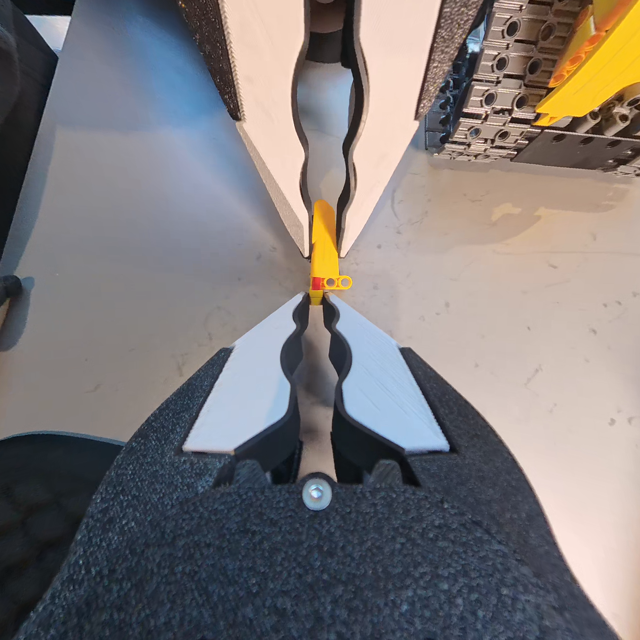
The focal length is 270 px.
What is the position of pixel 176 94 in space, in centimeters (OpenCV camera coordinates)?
(-8.9, -14.0, 16.7)

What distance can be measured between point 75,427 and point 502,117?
10.63 inches

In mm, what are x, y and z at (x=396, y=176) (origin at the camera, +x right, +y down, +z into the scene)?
(49, -92, 172)

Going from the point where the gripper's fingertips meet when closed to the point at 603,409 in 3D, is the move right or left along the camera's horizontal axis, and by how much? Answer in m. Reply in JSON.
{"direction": "right", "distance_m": 0.172}

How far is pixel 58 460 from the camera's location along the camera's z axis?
125 mm

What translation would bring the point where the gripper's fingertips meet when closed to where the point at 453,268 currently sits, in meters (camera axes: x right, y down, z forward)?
(0.083, -0.017, 0.014)

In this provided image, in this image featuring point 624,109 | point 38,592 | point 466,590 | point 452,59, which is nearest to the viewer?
point 466,590

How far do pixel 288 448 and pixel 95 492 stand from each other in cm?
10.9

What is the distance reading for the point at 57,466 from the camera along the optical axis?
0.404 ft

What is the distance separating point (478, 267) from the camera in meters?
0.17

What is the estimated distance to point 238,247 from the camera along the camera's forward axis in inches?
6.22

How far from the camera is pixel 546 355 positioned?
0.539 feet

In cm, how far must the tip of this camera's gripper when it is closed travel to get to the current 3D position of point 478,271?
10.2

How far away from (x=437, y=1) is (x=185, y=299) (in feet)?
0.51

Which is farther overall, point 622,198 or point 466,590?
point 622,198

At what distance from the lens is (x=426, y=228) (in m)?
0.17

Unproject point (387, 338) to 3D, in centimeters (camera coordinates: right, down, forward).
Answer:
(2.5, 0.7, 9.9)

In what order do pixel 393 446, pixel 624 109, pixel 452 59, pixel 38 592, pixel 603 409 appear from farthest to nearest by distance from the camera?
pixel 603 409 → pixel 624 109 → pixel 38 592 → pixel 452 59 → pixel 393 446

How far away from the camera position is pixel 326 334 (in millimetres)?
156

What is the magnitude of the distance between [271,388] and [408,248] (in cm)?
12.9

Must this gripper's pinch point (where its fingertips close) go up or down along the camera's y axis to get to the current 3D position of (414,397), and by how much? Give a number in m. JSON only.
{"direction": "down", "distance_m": 0.036}

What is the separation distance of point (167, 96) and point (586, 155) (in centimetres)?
25.5

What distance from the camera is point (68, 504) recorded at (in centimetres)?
11.7

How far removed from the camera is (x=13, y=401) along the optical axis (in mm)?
138

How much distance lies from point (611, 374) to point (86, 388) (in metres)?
0.30

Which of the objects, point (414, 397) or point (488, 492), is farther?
point (414, 397)
